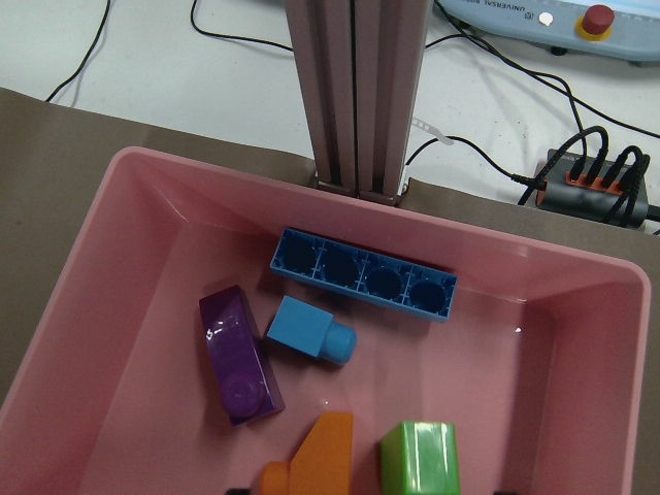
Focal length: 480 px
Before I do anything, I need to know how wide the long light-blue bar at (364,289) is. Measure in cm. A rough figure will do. Somewhere near 3 centimeters.
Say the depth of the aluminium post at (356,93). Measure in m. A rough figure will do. 0.25 meters, roughly.
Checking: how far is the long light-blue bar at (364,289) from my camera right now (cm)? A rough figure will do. About 33 centimeters.
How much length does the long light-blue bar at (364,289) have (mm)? 128 millimeters or so.
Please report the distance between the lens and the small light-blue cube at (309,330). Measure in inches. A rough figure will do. That's 13 inches.
